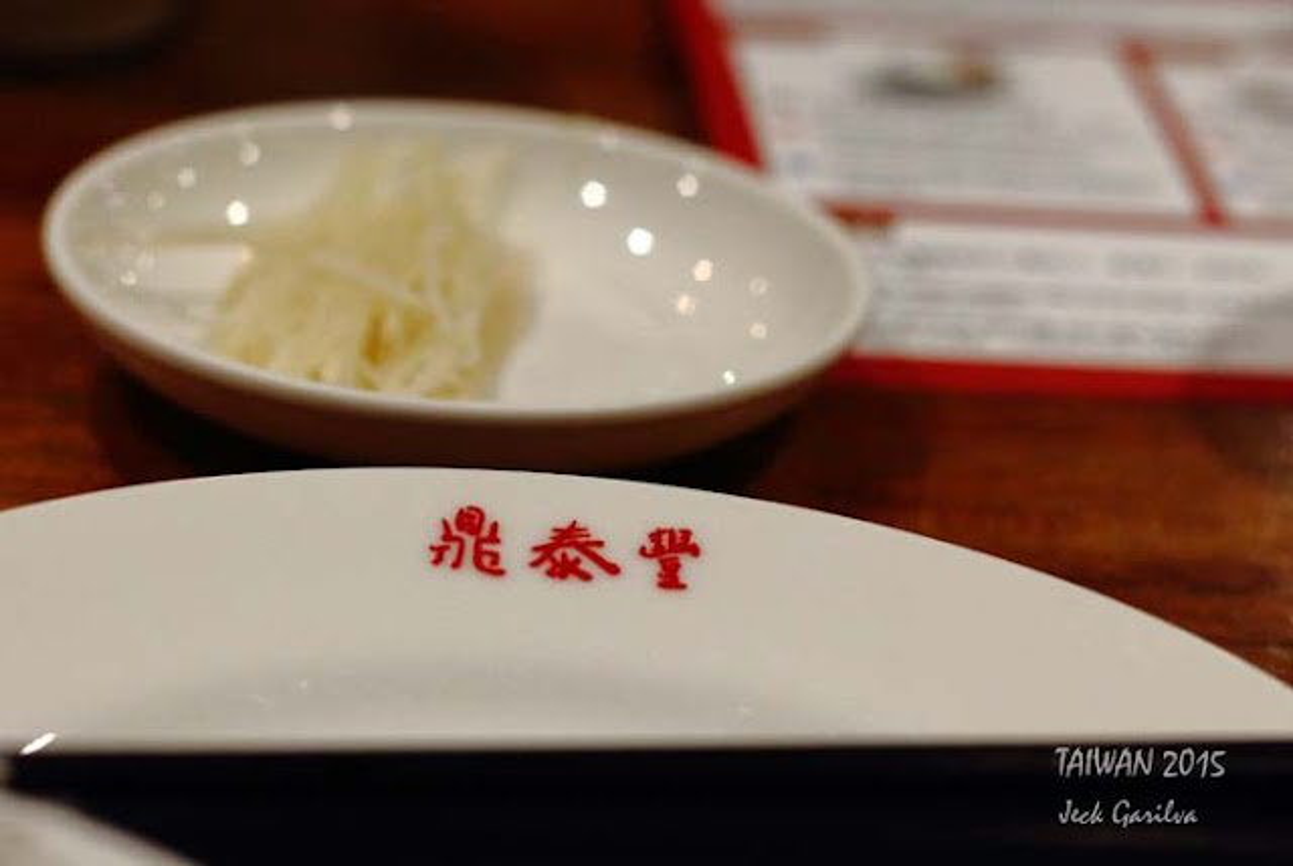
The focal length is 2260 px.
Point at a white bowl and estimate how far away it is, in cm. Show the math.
Location: (597, 338)
Opposite edges: (45, 247), (857, 319)
Size in pixels = √((857 − 45)² + (319 − 247)²) = 815 px
Real size ≈ 9.6 cm
Distance from the camera = focal length × real size / size in pixels = 2260 × 9.6 / 815 = 26.6 cm
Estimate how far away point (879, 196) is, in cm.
31.3
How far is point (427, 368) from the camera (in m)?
0.24
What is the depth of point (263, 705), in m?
0.19
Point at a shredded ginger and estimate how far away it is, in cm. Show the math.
Location: (382, 279)
Opposite edges: (213, 348), (491, 235)
Size in pixels = √((491 − 213)² + (348 − 235)²) = 300 px
Real size ≈ 3.4 cm
Distance from the camera = focal length × real size / size in pixels = 2260 × 3.4 / 300 = 25.6 cm
